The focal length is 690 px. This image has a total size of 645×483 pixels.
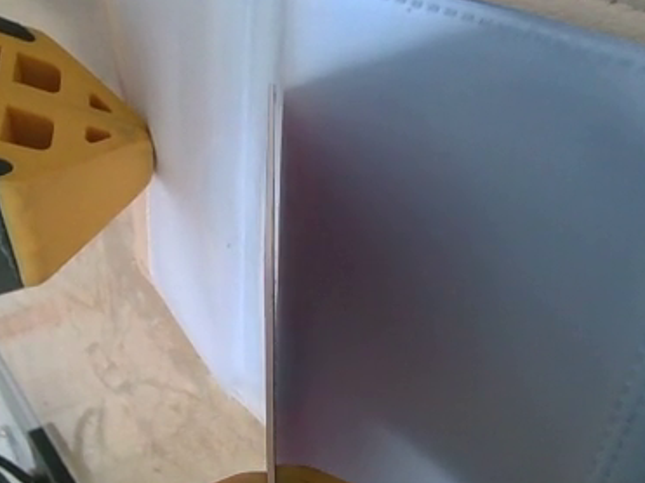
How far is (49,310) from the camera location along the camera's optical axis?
33.0 cm

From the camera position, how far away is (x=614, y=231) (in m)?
0.075

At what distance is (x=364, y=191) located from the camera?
0.343 feet

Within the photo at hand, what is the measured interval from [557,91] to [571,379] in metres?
0.034

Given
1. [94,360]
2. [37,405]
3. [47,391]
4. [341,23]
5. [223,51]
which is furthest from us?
[37,405]

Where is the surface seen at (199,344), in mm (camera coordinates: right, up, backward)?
(-31, -26, -171)

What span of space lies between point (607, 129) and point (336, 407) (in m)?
0.076

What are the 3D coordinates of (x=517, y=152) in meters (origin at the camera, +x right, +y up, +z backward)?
(0.022, 0.010, -0.082)

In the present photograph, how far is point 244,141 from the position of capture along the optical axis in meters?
0.126

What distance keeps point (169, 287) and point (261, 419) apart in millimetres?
45

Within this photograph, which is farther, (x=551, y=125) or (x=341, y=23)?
(x=341, y=23)

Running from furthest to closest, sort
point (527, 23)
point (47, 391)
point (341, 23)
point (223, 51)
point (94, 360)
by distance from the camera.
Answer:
point (47, 391) > point (94, 360) > point (223, 51) > point (341, 23) > point (527, 23)

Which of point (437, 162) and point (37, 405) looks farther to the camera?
point (37, 405)

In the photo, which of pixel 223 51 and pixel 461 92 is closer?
pixel 461 92

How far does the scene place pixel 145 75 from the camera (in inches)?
5.99

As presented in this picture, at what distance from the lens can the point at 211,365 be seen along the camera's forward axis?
6.61 inches

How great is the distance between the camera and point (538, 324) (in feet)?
0.282

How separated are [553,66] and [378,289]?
0.150ft

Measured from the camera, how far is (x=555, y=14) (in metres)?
0.074

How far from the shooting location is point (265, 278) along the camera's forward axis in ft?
0.420

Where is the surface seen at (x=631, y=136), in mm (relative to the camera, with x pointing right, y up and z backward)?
(31, 10, -71)

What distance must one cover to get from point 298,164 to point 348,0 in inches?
1.17

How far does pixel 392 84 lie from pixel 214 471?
0.470ft
